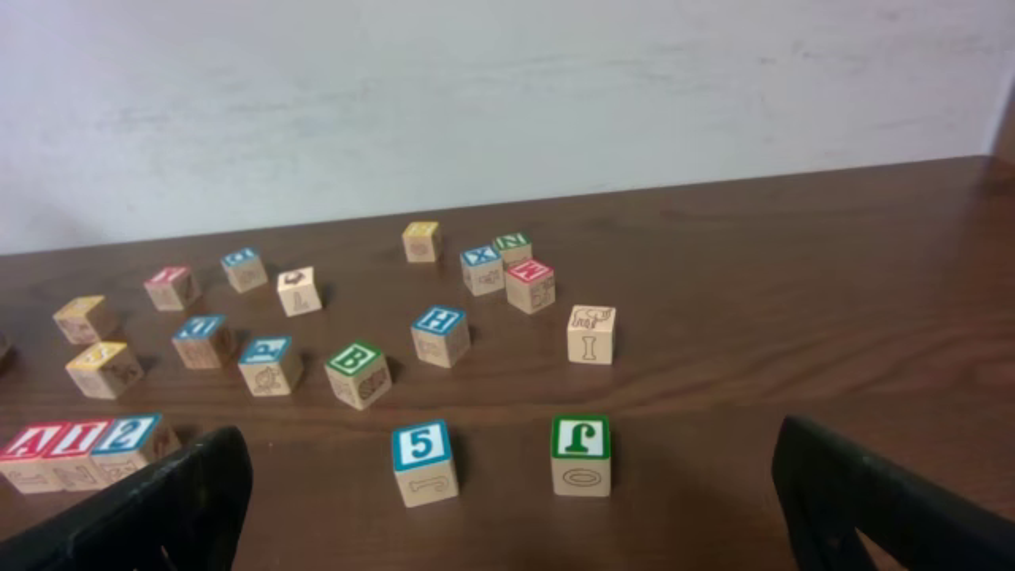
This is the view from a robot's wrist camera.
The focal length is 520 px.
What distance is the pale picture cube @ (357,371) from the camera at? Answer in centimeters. around 33.3 cm
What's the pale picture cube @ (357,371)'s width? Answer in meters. around 0.042 m
